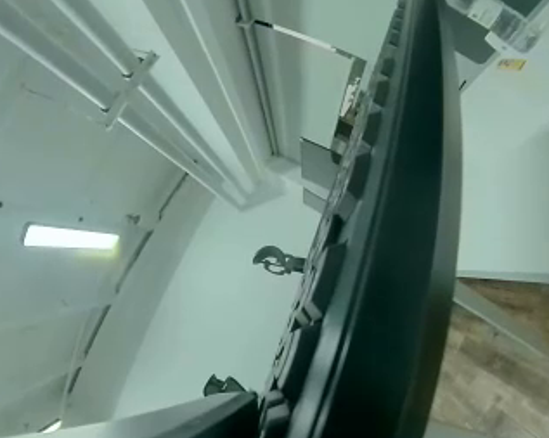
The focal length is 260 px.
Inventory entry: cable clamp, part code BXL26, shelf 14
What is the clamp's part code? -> The clamp's part code is BXL26.
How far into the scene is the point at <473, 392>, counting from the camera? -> The point at <473, 392> sits about 0.9 m away.
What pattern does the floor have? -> Brown wood-grain planks
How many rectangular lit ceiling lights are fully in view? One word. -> One
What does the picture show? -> A tilted view of a white-walled room with a long dark object close to the camera, a lit ceiling light, overhead pipes and a patch of wood-look floor.
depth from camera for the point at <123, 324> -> I'd say 3.2 m.
